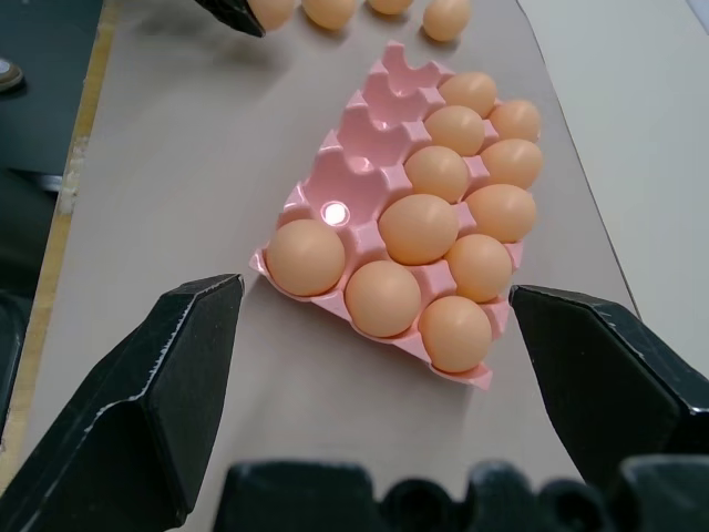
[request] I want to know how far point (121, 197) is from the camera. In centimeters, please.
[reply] roughly 23.3 centimeters
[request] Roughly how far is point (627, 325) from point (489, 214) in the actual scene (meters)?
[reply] roughly 0.203 meters
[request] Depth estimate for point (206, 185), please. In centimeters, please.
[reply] roughly 25.3 centimeters
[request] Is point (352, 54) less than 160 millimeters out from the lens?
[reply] nope
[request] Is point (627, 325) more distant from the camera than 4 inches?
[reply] nope
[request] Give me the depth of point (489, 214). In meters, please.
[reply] roughly 0.265 meters
